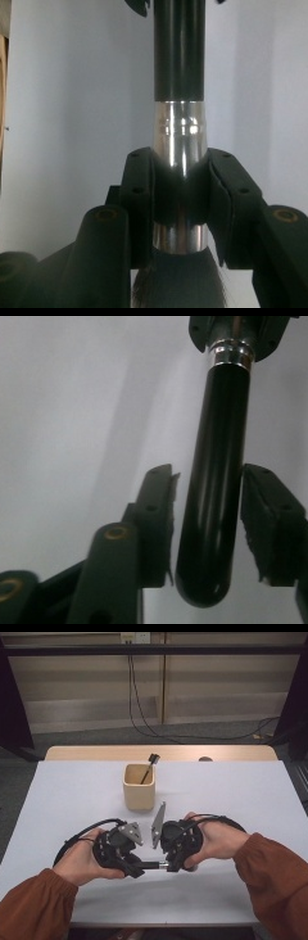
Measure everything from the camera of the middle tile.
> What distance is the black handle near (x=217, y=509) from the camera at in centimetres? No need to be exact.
About 8cm
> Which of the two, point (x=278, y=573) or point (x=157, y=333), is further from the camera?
Point (x=157, y=333)
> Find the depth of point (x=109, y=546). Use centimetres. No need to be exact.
About 7cm
